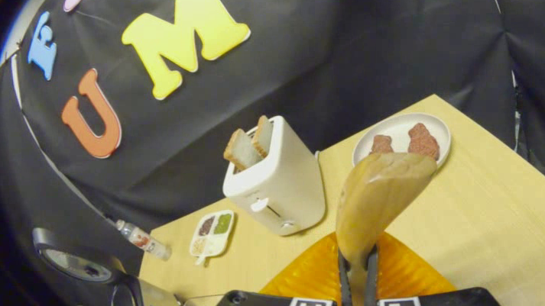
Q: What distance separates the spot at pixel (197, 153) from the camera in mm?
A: It's about 771 millimetres away.
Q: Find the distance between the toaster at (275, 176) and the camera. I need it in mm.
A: Depth: 378 millimetres.
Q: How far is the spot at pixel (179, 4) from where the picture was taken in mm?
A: It's 552 millimetres away.
